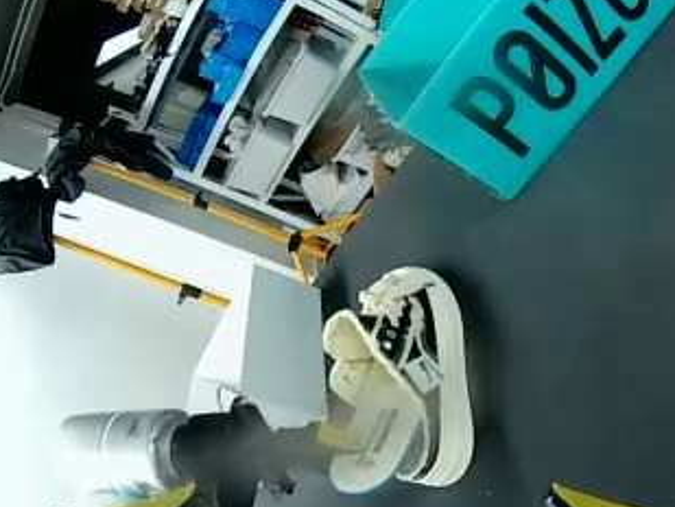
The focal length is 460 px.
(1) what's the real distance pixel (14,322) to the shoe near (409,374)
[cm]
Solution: 192.8 centimetres
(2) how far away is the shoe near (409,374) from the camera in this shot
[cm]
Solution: 40.3 centimetres
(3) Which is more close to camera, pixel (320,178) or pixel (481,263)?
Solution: pixel (481,263)
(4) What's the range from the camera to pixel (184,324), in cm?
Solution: 209.8 centimetres
